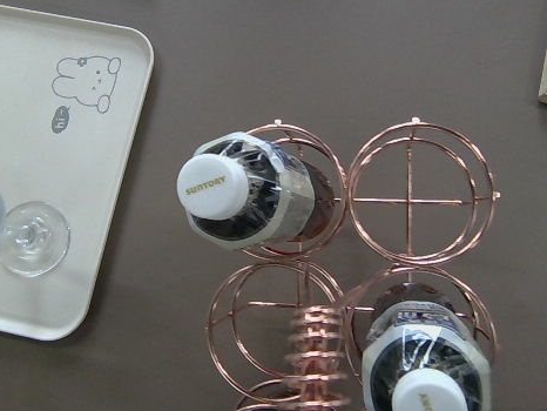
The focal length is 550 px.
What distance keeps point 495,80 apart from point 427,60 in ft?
0.227

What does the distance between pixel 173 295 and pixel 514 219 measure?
32.8cm

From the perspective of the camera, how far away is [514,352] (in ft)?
1.628

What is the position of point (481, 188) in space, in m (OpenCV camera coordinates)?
(0.198, -0.016, 0.522)

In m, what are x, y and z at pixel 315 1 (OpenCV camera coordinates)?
(0.043, -0.211, 0.559)

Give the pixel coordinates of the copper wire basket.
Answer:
(419,199)

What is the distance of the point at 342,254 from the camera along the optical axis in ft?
1.688

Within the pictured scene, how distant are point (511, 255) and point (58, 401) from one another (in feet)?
1.425

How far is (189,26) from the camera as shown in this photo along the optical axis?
21.94 inches

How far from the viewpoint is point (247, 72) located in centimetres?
54.7

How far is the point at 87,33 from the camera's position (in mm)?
556

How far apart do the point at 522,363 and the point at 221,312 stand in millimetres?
274

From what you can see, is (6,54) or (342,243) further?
(6,54)

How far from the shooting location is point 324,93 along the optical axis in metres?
0.542

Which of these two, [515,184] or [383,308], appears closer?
[383,308]

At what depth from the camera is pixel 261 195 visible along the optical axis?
272 mm

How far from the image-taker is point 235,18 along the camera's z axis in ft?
1.830

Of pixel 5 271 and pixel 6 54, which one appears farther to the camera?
pixel 6 54
